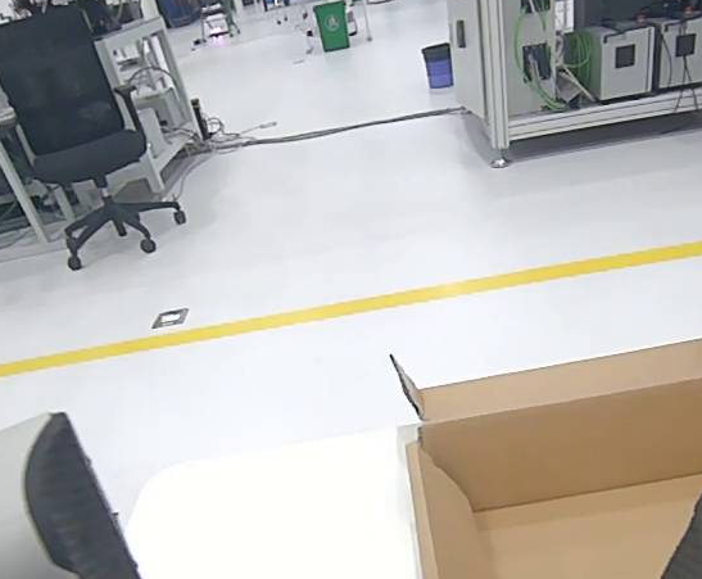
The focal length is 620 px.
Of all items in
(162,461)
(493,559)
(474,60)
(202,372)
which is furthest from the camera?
(474,60)

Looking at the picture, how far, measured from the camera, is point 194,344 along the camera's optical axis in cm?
227.3

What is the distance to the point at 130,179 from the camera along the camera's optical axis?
3772mm

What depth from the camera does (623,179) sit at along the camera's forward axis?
2777 millimetres

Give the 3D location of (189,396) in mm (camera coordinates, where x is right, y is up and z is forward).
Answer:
(-526, -340, 2000)

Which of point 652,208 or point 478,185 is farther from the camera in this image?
point 478,185

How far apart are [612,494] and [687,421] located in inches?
2.55

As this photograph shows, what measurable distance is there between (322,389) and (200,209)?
1.981m

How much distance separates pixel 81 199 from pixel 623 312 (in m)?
3.118

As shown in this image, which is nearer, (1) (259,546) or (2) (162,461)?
(1) (259,546)

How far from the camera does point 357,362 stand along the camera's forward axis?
1.969m

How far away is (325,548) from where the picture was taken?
0.388 m

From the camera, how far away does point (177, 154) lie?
14.672 ft

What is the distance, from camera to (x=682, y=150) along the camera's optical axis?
2.936m

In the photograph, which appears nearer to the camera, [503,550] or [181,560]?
[503,550]

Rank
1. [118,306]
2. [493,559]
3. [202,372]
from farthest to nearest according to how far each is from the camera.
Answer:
[118,306] > [202,372] > [493,559]

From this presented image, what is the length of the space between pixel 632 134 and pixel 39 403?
2.950 meters

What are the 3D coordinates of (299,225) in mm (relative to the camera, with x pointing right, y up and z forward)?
(-239, 292, 3075)

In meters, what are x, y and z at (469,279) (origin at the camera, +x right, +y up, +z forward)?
(0.431, 0.037, 2.301)

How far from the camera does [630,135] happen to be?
322.8cm

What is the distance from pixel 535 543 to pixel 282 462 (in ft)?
0.691

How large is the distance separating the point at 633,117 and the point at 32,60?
2866 millimetres

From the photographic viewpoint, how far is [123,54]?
4.105m
